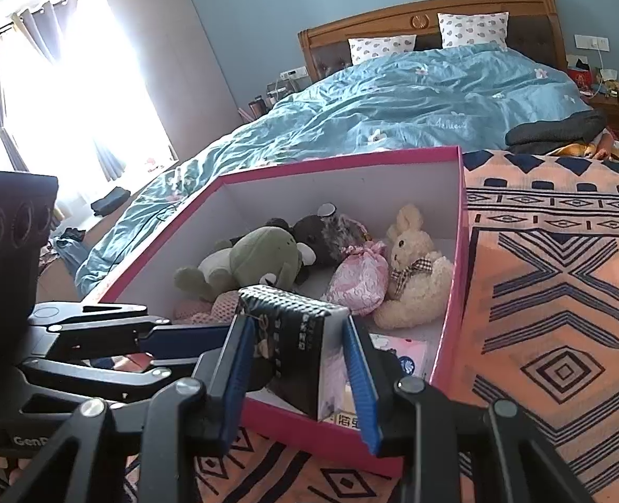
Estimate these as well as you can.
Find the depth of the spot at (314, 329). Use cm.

11.7 cm

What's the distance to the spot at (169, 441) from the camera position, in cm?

5.6 cm

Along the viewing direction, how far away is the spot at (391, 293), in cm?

26.0 cm

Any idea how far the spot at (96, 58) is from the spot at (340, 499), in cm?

274.8 cm

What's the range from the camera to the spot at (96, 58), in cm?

170.4 cm

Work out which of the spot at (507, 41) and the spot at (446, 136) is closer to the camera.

The spot at (446, 136)

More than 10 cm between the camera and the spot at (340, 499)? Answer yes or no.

Yes

